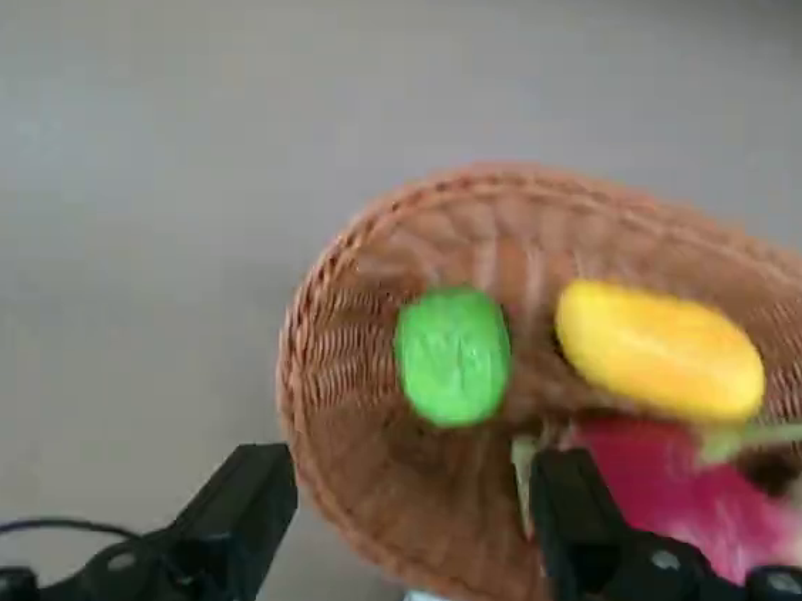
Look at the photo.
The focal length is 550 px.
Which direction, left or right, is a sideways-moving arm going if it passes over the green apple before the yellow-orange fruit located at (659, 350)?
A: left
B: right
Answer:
B
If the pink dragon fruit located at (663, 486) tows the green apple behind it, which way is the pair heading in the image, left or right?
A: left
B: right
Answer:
B
